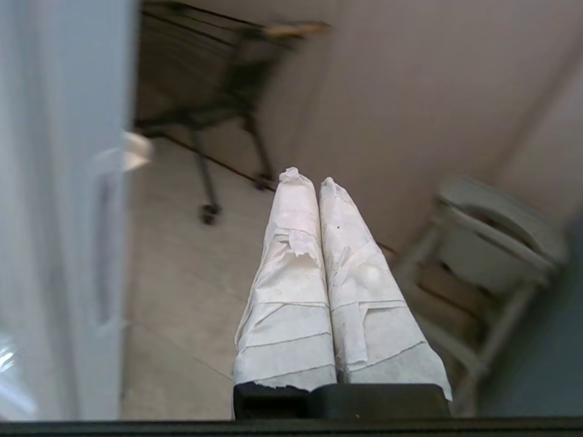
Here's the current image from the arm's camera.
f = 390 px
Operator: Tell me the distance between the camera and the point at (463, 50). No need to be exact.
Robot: 1.5 metres
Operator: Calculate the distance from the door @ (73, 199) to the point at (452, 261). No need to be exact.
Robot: 1.4 metres
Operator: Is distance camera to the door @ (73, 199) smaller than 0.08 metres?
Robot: nope
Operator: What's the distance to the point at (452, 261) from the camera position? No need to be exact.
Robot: 1.4 metres
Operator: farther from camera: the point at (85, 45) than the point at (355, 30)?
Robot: nope
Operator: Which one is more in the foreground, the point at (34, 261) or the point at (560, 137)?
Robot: the point at (34, 261)
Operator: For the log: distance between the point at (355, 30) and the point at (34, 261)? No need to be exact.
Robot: 1.7 metres
